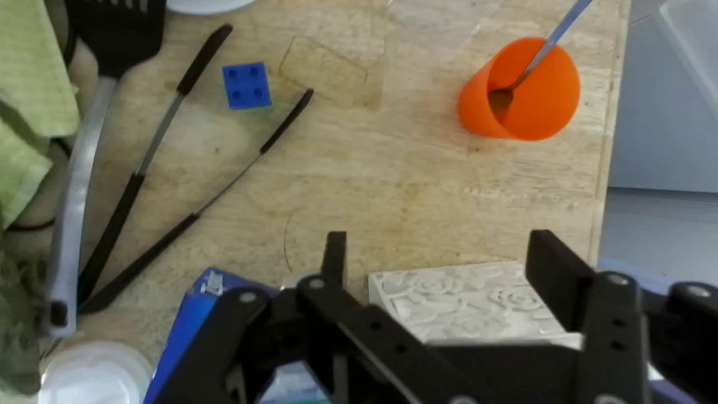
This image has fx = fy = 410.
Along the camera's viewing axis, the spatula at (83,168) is 0.32m out.
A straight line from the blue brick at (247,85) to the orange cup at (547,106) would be 0.24m long.
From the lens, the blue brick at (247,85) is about 0.31m away.
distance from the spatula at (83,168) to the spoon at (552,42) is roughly 0.36m
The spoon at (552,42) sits 0.30m from the camera.
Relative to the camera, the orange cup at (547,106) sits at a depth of 0.34m.
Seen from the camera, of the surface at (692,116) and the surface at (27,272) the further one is the surface at (692,116).
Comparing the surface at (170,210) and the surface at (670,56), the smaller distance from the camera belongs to the surface at (170,210).
